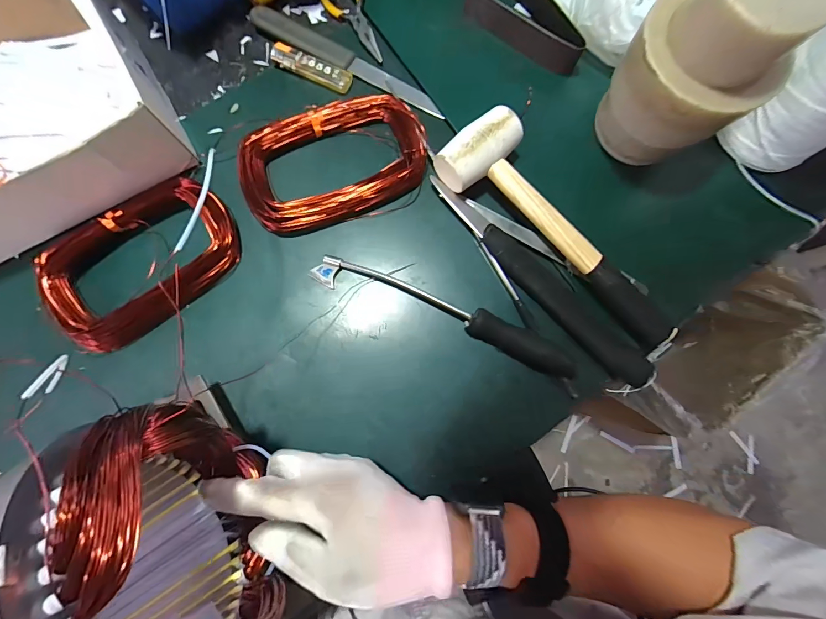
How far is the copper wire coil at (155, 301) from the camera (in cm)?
33.7
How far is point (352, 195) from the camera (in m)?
0.343
